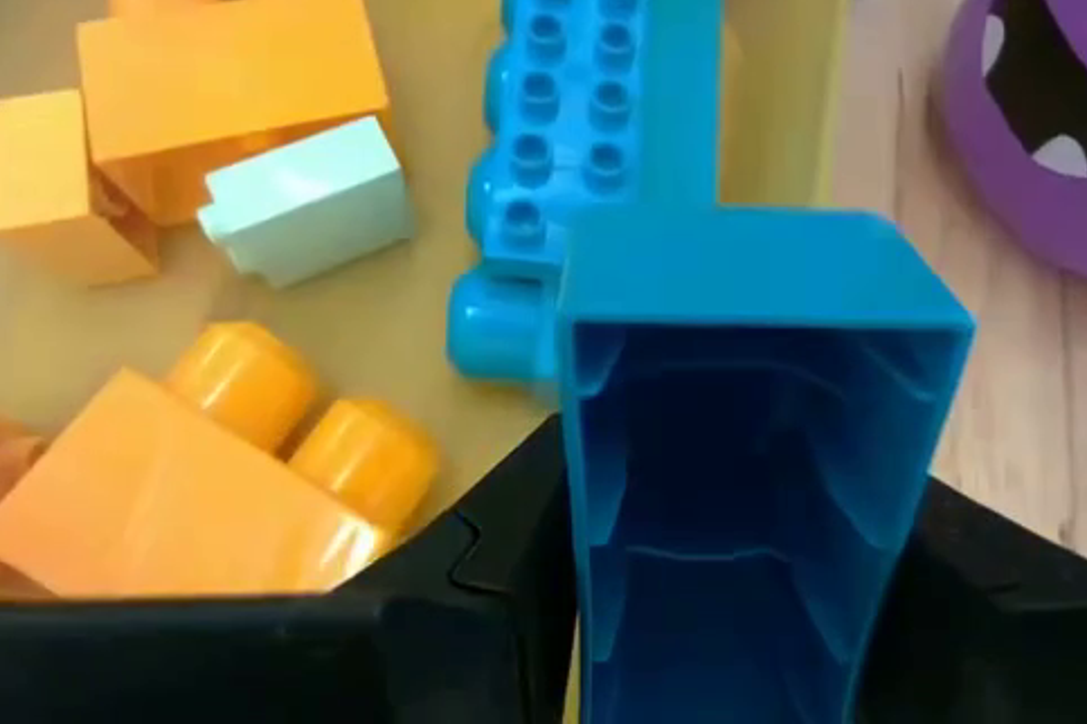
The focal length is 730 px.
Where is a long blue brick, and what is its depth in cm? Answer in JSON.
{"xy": [579, 106], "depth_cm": 16.0}
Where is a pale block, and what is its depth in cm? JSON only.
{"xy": [309, 198], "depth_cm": 15.5}
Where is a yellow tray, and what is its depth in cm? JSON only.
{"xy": [773, 129], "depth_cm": 21.4}
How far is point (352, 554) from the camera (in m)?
0.133
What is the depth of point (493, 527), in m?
0.070
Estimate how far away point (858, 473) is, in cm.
7.6
